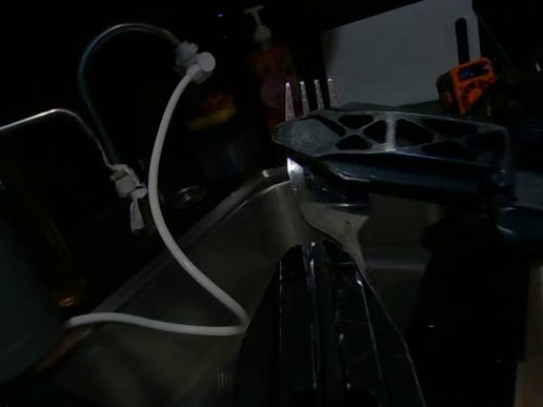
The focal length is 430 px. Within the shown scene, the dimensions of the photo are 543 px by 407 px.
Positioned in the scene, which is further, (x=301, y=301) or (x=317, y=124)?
(x=317, y=124)

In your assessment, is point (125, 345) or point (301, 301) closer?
point (301, 301)

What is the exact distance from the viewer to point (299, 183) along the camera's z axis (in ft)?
0.41

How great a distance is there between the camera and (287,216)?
0.71m

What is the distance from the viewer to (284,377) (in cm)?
7.0

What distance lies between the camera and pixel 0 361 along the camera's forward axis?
42.8 centimetres

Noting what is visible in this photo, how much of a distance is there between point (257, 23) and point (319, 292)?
2.504 feet

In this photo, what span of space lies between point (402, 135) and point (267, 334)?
77 millimetres

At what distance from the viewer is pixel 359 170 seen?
0.391ft

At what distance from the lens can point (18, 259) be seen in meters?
0.45

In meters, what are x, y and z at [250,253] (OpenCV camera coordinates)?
(-0.033, 0.079, 0.676)

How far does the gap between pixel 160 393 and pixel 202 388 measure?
49mm

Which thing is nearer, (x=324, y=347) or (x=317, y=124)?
(x=324, y=347)

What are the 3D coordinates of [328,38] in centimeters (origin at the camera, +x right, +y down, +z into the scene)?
(11.6, -33.6, 86.1)

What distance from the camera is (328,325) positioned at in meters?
0.08

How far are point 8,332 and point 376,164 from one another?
448 mm

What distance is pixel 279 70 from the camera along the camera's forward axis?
81.7 cm

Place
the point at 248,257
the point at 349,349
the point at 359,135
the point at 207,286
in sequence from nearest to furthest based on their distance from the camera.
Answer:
1. the point at 349,349
2. the point at 359,135
3. the point at 207,286
4. the point at 248,257

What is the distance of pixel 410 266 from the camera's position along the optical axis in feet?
2.03

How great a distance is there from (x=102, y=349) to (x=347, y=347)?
1.707 ft

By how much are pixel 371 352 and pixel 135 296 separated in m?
0.54

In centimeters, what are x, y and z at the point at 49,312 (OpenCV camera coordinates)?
(-24.2, 11.9, 47.0)

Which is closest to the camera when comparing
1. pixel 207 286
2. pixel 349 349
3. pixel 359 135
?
pixel 349 349
